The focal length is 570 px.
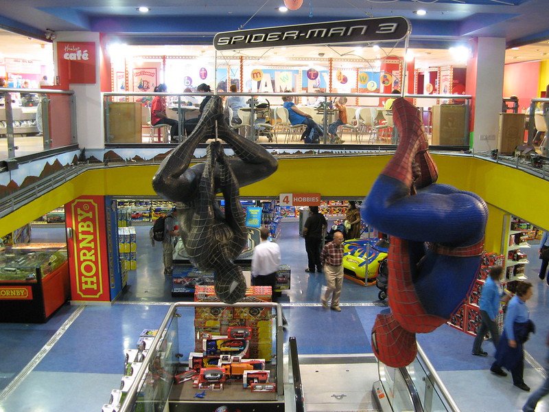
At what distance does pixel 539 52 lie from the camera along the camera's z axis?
18.0 m

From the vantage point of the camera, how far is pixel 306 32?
10.8ft

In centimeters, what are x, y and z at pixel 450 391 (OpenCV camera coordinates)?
(236, 249, 764)

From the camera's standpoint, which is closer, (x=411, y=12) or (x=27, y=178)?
(x=27, y=178)

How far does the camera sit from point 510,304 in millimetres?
7090

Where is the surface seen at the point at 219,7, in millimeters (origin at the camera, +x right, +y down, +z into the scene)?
(-1050, -3809, 10984)

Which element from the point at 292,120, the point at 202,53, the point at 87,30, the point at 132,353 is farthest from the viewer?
the point at 202,53

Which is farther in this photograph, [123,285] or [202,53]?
[202,53]

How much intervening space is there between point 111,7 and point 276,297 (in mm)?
6464

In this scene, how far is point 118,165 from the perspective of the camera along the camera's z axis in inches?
392

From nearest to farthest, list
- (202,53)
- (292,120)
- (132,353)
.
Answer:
1. (132,353)
2. (292,120)
3. (202,53)

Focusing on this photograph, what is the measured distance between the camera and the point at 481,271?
9445mm

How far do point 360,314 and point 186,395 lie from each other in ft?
15.5

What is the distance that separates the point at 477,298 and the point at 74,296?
24.3ft

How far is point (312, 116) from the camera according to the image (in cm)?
1002

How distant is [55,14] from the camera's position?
396 inches

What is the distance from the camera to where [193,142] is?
3.28 metres

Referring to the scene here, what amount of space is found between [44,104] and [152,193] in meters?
2.21

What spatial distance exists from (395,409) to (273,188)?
14.4 feet

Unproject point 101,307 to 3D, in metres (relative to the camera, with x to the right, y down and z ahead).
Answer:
(-3.33, 1.94, 10.97)

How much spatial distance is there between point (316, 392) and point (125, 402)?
10.4ft

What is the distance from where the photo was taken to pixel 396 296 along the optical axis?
271 cm
